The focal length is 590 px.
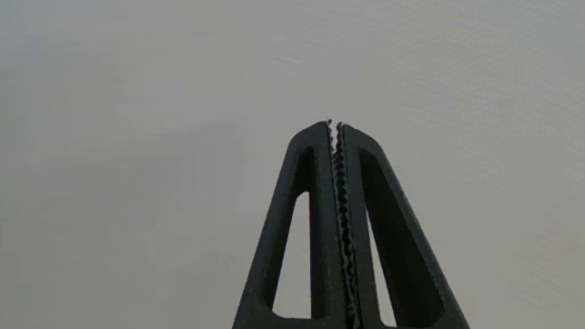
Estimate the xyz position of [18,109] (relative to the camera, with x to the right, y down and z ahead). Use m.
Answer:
(-0.095, -0.019, 0.200)

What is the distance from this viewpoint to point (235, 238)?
7.70 inches

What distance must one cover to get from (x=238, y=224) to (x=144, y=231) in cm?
3.2

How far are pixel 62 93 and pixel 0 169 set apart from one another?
0.048 metres

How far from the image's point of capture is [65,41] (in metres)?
0.184

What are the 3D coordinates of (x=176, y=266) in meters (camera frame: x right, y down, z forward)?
(-0.040, 0.035, 0.198)

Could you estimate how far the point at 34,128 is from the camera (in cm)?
20.0

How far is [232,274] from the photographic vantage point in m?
0.196

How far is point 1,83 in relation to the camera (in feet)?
0.656

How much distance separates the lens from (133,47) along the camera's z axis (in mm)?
181

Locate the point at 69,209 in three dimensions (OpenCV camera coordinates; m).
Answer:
(-0.080, 0.016, 0.206)

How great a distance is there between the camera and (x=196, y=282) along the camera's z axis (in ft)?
0.650

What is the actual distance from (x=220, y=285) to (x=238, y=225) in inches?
0.84

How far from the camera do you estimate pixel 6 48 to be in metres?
0.194

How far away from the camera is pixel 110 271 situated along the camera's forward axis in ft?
0.676
